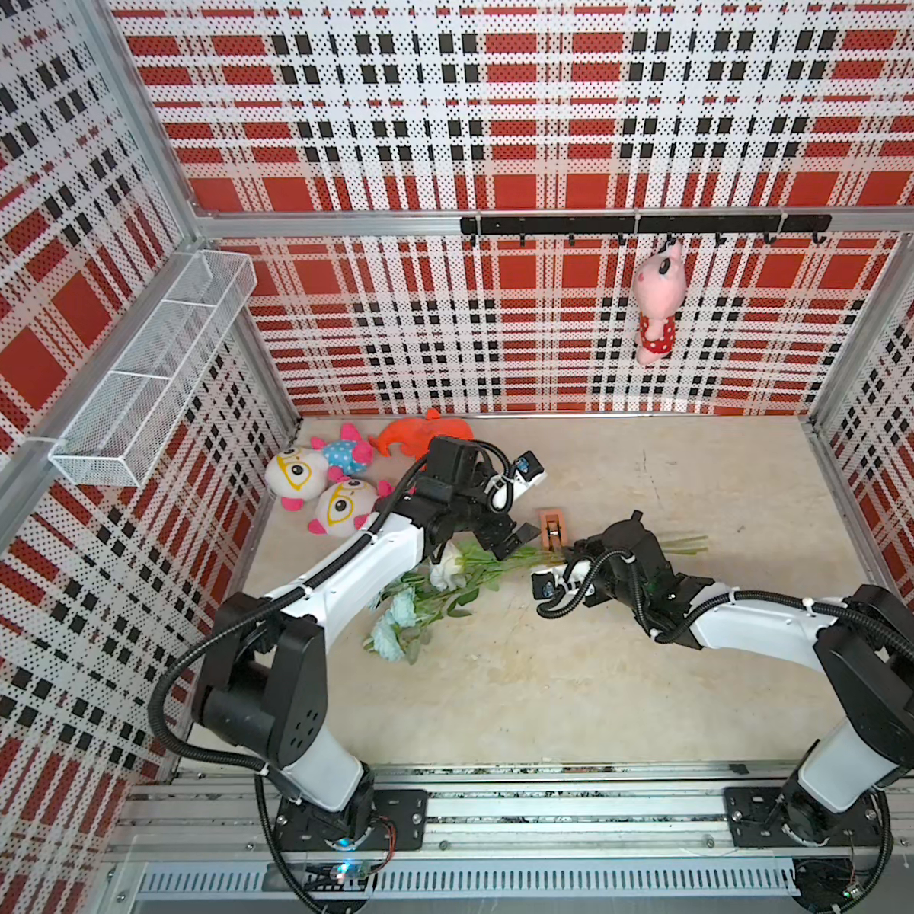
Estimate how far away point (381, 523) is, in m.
0.593
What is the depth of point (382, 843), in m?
0.727
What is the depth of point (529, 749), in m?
0.818
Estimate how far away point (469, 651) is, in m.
0.906
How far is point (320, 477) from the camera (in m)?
1.070
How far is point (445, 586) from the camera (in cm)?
84.7
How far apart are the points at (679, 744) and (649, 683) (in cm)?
9.3
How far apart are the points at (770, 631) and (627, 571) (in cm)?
19.2
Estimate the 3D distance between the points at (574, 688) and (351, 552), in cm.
47.9
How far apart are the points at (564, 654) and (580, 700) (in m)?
0.074
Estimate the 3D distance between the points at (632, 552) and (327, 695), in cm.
36.5
